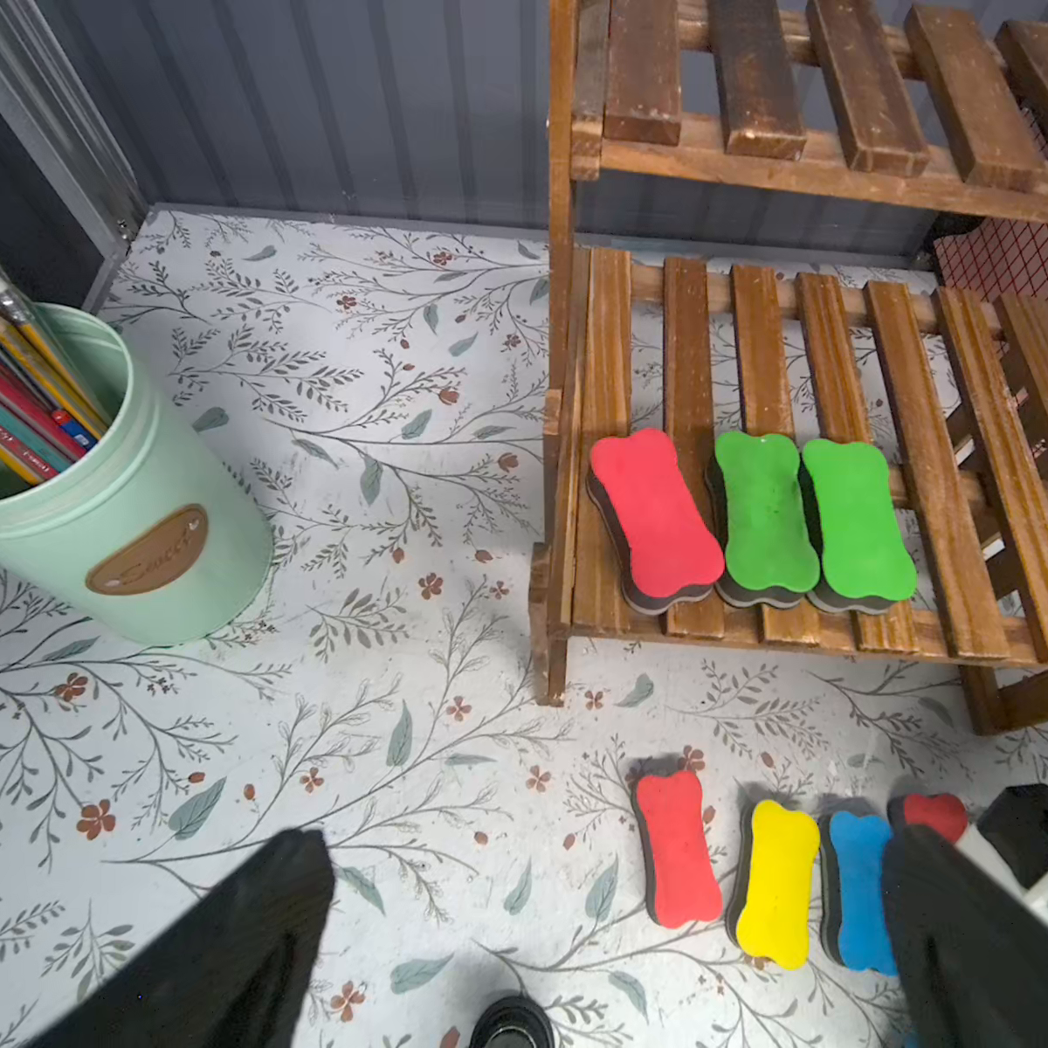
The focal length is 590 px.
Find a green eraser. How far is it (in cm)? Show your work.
Location: (856, 526)
Opposite edges: (854, 443), (864, 609)
Apparent size = √((864 - 854)² + (609 - 443)²) = 166 px
True size ≈ 7.1 cm
Depth = focal length × true size / apparent size = 590 × 7.1 / 166 = 25.2 cm
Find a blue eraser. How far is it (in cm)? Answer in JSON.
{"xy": [862, 835], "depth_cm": 33.0}
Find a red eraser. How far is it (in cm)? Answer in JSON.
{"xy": [681, 889], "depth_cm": 30.9}
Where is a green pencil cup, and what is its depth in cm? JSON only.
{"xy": [140, 536], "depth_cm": 28.1}
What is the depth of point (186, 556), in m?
0.31
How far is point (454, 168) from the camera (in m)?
0.54
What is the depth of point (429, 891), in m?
0.32
